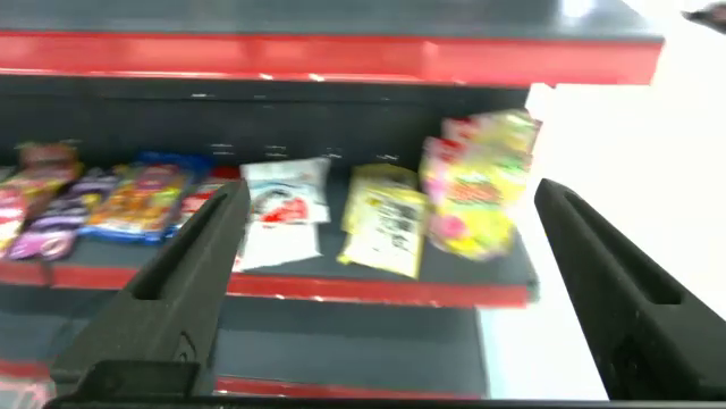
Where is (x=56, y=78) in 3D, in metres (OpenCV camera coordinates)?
(-0.605, -0.244, 0.738)

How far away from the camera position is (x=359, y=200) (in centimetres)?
74.7

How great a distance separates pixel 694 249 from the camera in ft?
4.54

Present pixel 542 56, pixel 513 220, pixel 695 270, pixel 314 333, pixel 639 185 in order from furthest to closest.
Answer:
pixel 639 185 → pixel 695 270 → pixel 314 333 → pixel 513 220 → pixel 542 56

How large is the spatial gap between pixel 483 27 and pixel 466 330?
868 millimetres

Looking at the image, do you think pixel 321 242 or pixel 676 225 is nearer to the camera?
pixel 321 242

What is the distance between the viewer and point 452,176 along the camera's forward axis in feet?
1.98

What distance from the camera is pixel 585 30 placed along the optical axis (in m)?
0.33

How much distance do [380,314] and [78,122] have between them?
0.85 meters

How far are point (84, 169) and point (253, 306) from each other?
0.53 meters

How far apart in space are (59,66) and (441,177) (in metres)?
0.49

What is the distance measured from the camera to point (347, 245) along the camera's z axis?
0.69 m

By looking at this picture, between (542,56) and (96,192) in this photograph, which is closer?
(542,56)

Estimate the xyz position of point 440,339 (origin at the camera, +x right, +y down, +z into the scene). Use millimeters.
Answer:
(204, 362, 1011)

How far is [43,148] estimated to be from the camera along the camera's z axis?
87.4 cm

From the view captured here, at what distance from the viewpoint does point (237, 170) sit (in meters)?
0.84

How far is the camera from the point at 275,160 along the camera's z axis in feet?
2.79

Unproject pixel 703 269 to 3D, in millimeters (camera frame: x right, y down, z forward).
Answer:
(1184, 232, 1331)

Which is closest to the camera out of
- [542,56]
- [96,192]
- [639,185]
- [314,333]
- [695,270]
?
[542,56]

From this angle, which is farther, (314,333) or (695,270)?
(695,270)

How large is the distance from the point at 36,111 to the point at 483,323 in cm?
128.5

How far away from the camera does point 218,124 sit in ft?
2.59

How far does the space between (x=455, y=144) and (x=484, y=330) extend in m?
0.80
